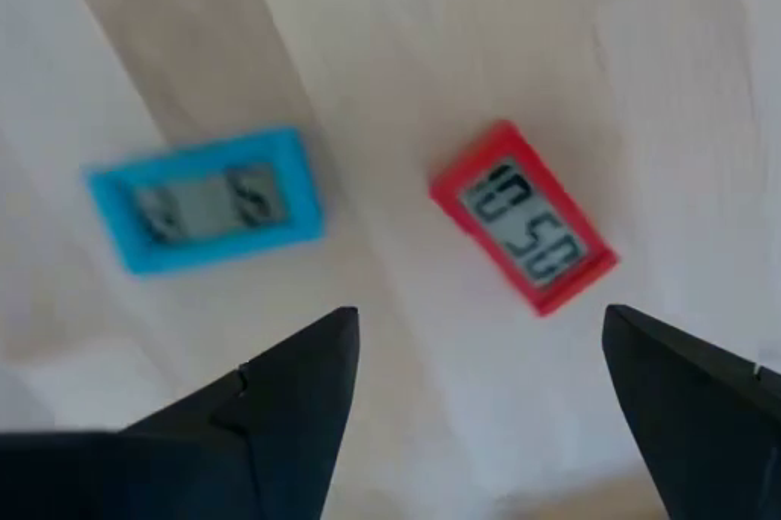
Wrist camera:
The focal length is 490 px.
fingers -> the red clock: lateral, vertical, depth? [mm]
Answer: Right 8 millimetres, up 15 millimetres and forward 64 millimetres
